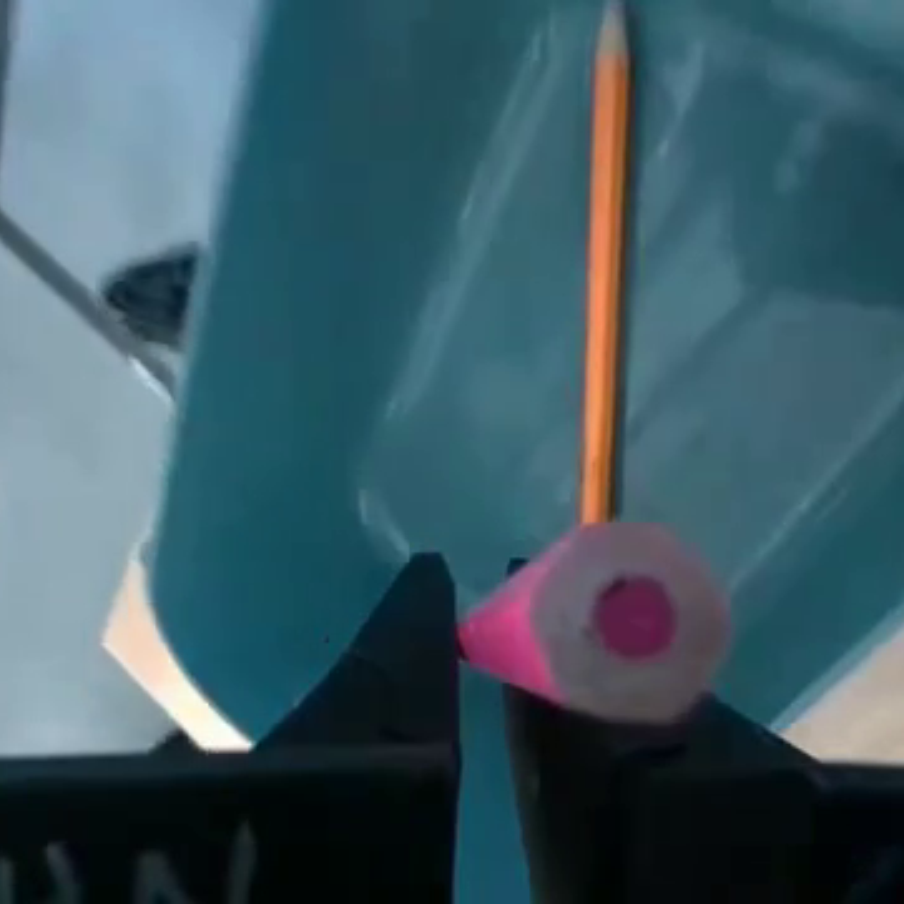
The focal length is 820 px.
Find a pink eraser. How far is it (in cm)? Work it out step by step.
Position in the image: (596, 631)
Edge pixels: (560, 703), (649, 525)
Apparent size = √((649 - 560)² + (703 - 525)²) = 199 px
Actual size ≈ 1.5 cm
Depth = focal length × actual size / apparent size = 820 × 1.5 / 199 = 6.2 cm
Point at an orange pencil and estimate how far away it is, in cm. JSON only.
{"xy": [613, 64], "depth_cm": 17.4}
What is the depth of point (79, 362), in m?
1.78
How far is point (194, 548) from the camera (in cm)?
20.2
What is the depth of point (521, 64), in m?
0.18
